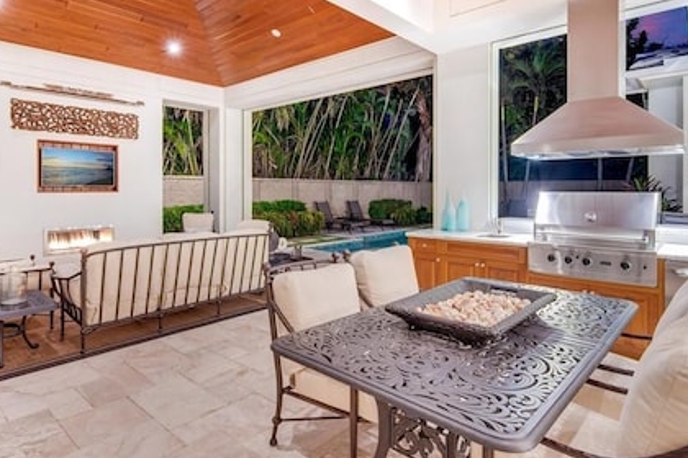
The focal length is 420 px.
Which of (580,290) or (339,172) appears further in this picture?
(339,172)

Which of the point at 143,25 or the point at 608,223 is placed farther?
the point at 143,25

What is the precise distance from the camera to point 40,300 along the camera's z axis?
339 centimetres

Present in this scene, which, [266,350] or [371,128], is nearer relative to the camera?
[266,350]

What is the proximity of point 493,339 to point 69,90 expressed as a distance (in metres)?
6.42

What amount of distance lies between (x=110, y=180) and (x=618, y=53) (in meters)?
6.44

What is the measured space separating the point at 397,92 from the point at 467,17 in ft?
30.0

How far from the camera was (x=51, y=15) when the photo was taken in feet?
15.8

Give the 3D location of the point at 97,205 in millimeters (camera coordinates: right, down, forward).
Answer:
(-3657, -374, 6135)

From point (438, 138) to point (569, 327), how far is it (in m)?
3.07

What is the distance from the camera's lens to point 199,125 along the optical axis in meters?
9.80

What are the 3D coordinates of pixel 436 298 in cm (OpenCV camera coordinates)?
(47, 34, 223)

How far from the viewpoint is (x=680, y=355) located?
3.56 ft

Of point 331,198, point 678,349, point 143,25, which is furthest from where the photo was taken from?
point 331,198

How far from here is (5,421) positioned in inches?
95.8

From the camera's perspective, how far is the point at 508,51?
439 centimetres

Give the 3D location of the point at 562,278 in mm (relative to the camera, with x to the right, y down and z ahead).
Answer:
(1721, 374, 3471)

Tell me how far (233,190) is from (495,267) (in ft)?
17.6

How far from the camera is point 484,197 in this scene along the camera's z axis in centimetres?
443

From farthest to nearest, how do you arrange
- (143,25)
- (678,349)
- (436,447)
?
(143,25)
(436,447)
(678,349)

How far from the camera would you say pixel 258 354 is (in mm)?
3454

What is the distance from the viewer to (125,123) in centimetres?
632

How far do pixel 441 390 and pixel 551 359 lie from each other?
51 cm
